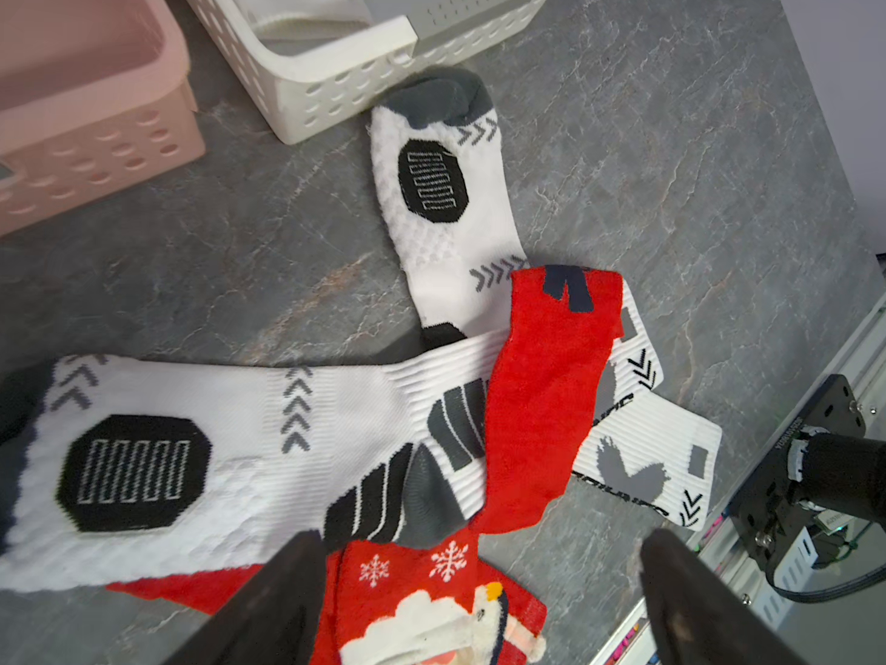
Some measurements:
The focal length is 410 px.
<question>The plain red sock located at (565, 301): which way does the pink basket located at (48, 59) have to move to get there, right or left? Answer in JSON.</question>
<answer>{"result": "right"}</answer>
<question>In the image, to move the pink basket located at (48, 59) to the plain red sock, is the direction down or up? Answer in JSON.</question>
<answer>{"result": "down"}</answer>
